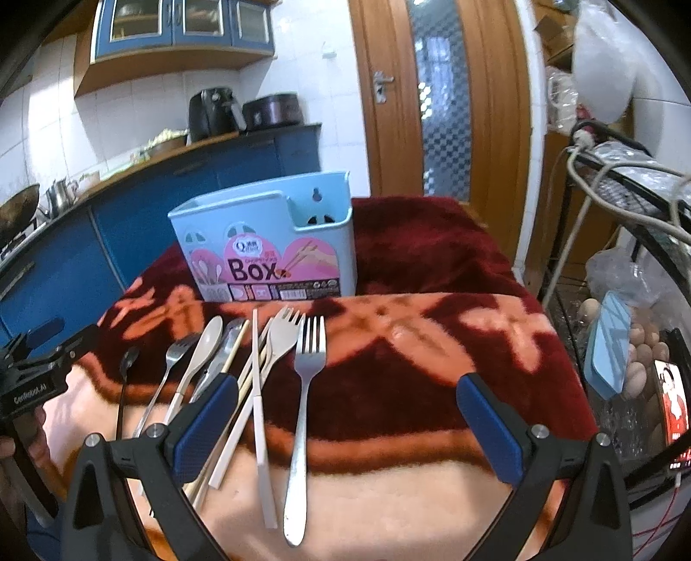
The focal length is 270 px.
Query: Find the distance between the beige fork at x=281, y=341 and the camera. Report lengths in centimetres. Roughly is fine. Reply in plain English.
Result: The distance from the camera to the beige fork at x=281, y=341 is 21 cm.
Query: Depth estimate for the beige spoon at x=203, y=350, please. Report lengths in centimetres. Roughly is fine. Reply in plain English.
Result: In this image, the depth of the beige spoon at x=203, y=350 is roughly 20 cm.
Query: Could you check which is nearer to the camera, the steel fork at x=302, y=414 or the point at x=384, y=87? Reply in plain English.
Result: Between the steel fork at x=302, y=414 and the point at x=384, y=87, the one that comes first in depth is the steel fork at x=302, y=414.
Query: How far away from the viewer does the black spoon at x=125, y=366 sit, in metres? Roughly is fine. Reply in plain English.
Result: The distance from the camera to the black spoon at x=125, y=366 is 0.19 m.
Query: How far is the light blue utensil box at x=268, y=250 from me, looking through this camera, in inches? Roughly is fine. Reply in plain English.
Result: The distance between the lens and the light blue utensil box at x=268, y=250 is 9 in.
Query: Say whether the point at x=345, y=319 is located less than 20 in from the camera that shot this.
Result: Yes.
